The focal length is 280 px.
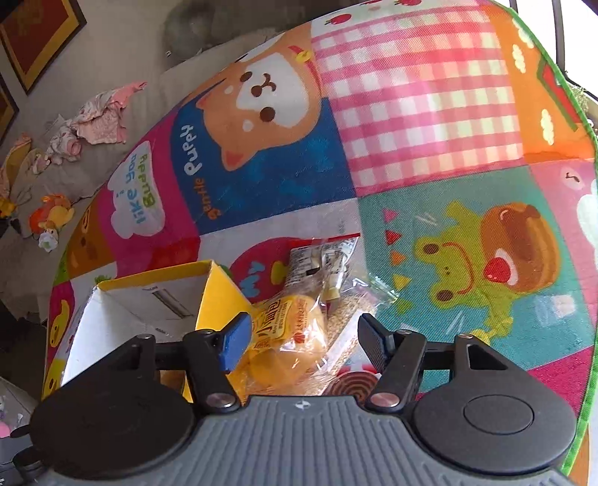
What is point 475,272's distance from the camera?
0.20 metres

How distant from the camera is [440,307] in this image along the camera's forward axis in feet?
0.65

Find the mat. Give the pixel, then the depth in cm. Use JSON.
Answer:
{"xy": [430, 112], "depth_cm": 22.5}

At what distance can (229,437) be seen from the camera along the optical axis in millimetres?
45

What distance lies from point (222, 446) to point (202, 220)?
318 millimetres

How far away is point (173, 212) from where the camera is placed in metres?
0.33

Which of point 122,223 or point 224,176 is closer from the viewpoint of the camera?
point 224,176

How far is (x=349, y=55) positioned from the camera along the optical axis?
22.2cm

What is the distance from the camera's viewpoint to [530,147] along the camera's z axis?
0.21m

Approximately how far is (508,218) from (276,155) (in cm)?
23.8

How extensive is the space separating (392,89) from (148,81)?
1090mm

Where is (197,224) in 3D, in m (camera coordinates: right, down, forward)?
(-0.134, -0.034, 0.335)

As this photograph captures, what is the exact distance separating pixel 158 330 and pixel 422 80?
0.37m

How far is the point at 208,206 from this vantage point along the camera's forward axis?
1.047ft

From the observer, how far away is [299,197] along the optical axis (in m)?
0.29

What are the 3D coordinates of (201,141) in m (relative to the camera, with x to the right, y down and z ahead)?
(-0.116, -0.127, 0.288)

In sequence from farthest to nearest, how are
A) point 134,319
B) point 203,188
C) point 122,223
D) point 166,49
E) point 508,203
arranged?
1. point 166,49
2. point 122,223
3. point 203,188
4. point 134,319
5. point 508,203

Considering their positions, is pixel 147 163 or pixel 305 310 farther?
pixel 147 163
